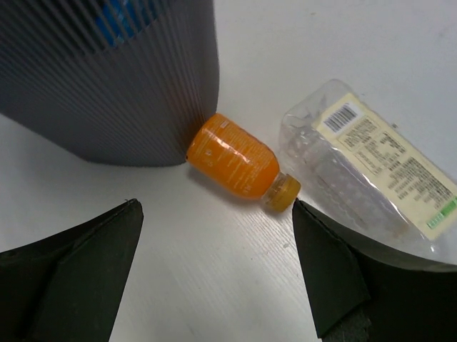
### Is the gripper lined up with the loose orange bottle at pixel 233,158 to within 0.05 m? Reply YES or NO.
NO

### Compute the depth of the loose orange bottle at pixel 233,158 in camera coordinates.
~0.268 m

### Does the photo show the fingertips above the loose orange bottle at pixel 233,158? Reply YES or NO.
NO

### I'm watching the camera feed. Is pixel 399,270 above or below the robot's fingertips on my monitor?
below

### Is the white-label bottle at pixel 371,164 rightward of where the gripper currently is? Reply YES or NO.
YES

